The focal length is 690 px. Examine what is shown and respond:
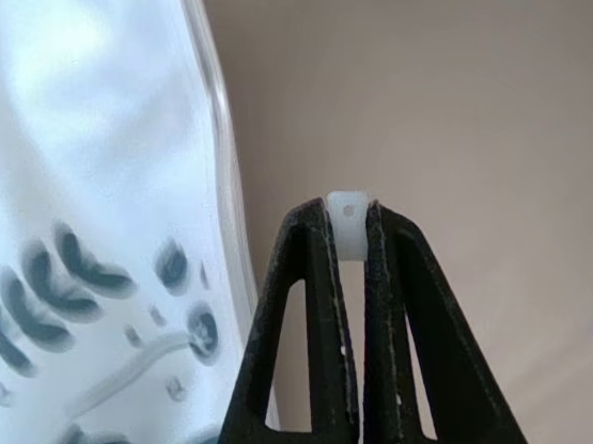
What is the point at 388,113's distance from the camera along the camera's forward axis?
27.4 centimetres

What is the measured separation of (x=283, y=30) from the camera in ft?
1.012

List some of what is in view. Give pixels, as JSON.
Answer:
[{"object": "printed bag", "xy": [71, 268]}]

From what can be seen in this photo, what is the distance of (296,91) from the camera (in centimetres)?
28.7

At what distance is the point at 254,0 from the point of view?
0.322 metres

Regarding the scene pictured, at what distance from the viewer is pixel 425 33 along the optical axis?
296 millimetres

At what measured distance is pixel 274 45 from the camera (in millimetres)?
304

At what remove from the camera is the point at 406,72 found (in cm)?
28.6
